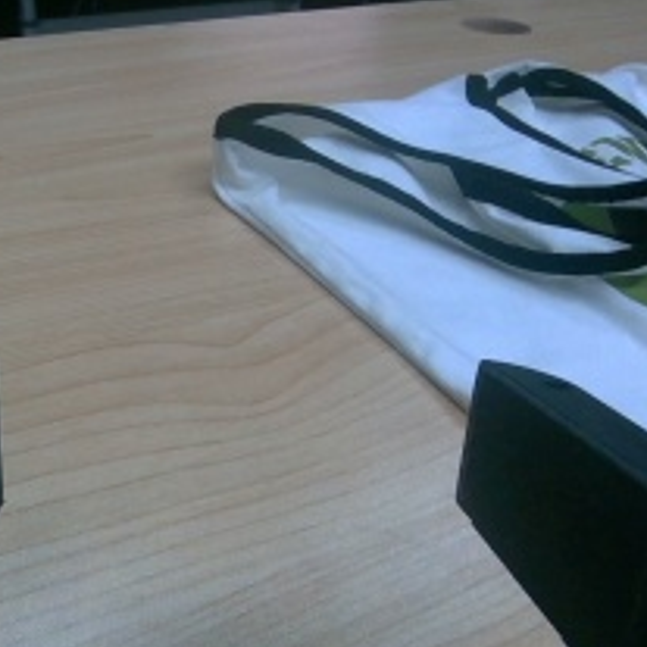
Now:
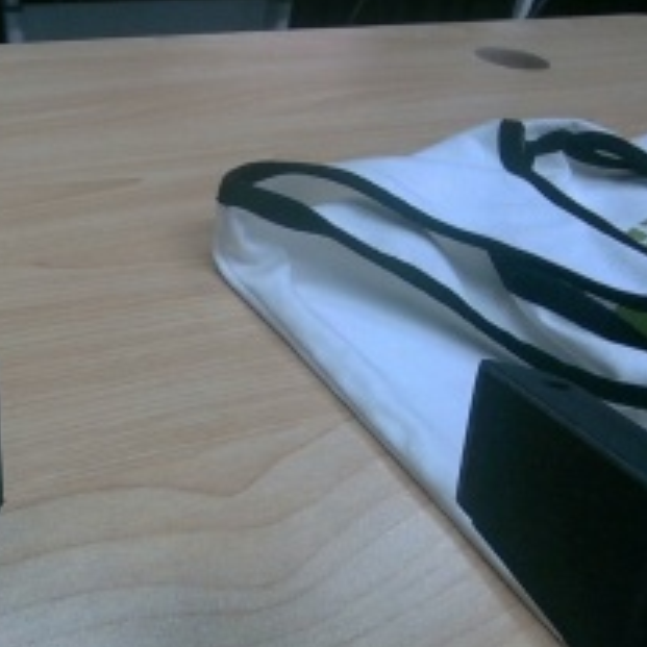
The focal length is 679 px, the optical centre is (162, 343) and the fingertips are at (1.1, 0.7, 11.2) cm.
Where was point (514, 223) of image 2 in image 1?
[474, 145]
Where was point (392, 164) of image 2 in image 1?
[370, 104]
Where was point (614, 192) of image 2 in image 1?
[574, 122]
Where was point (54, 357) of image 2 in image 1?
[82, 261]
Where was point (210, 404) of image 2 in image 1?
[210, 288]
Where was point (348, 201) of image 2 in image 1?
[330, 135]
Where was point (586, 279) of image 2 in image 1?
[531, 180]
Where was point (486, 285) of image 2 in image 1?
[445, 192]
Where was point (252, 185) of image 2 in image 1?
[246, 123]
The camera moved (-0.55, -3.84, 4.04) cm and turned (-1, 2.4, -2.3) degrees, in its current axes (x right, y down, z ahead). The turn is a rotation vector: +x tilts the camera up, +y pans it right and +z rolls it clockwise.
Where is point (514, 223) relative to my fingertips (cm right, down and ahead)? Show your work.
Same point in image 1: (474, 145)
Lens distortion: small
Without the rotation = (474, 145) rotated by (1, -2.4, 2.3) degrees = (449, 148)
Parallax in y = 148 - 223 = -75 px
Pixels from centre = 148 - 343 = -195 px
Depth = (focal length × move down - pixels from centre × move ahead) / parallax = (679 × (-3.84) - (-195) × 4.04) / (-75) = (-2607.36 - (-787.8)) / (-75) = -1819.56 / (-75) = 24.3 cm
Right of the camera = (x - centre x) × depth / focal length = (514 - 162) × 24.3 / 679 = 12.6 cm
Down from the camera = (y - centre y) × depth / focal length = (223 - 343) × 24.3 / 679 = -4.3 cm
Offset = (right, down, depth) - fingertips = (12.6, -4.3, 24.3) - (1.1, 0.7, 11.2) = (11.5, -5.0, 13.1) cm
Would the fingertips close on that exact spot? no
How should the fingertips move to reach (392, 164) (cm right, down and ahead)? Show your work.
Same point in image 1: (370, 104)
Lens distortion: small
Without the rotation = (370, 104) rotated by (1, -2.4, 2.3) degrees = (350, 102)
Parallax in y = 102 - 164 = -62 px
Pixels from centre = 102 - 343 = -241 px
Depth = (focal length × move down - pixels from centre × move ahead) / parallax = (679 × (-3.84) - (-241) × 4.04) / (-62) = (-2607.36 - (-973.64)) / (-62) = -1633.72 / (-62) = 26.4 cm
Right of the camera = (x - centre x) × depth / focal length = (392 - 162) × 26.4 / 679 = 8.9 cm
Down from the camera = (y - centre y) × depth / focal length = (164 - 343) × 26.4 / 679 = -7.0 cm
Offset = (right, down, depth) - fingertips = (8.9, -7.0, 26.4) - (1.1, 0.7, 11.2) = (7.8, -7.7, 15.2) cm
Would the fingertips close on that exact spot? no
